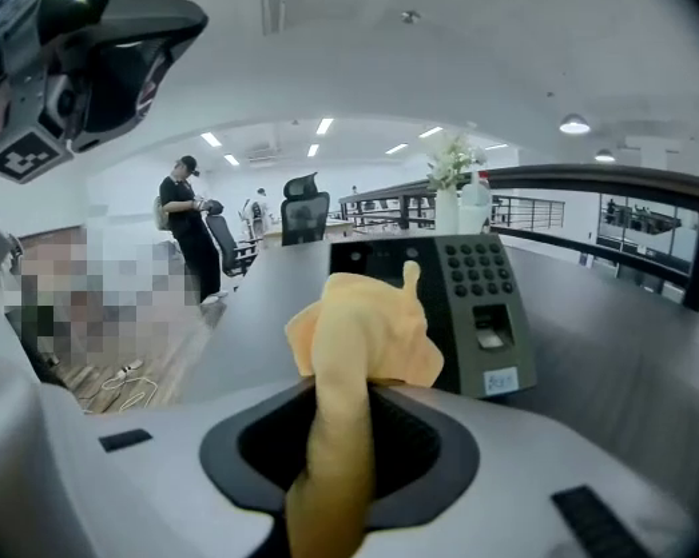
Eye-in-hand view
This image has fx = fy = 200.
Which sits in front relative to the camera, the spot at pixel (439, 124) or the spot at pixel (483, 240)?
spot at pixel (483, 240)
From this vantage point, how far off is the spot at pixel (469, 199) in centimetres? Roughly is fine. Number only.
46
Can you see whether the spot at pixel (495, 135) or the spot at pixel (263, 210) is farther from the camera?
spot at pixel (263, 210)
Tell me the distance from the camera to the spot at pixel (485, 298). Measure in centimetres. Roughly is fine. Number only.
14
